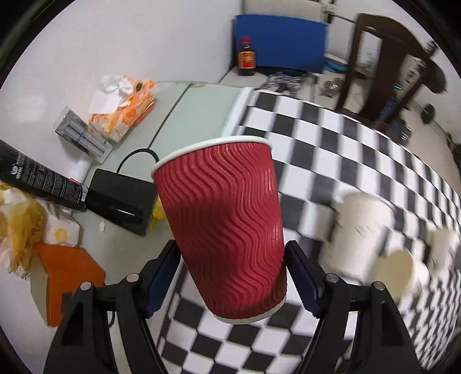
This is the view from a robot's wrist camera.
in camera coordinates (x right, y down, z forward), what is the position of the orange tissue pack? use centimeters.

(-18.5, -14.7, 23.8)

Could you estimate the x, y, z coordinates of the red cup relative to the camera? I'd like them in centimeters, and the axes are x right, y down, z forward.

(-0.4, 1.3, 7.8)

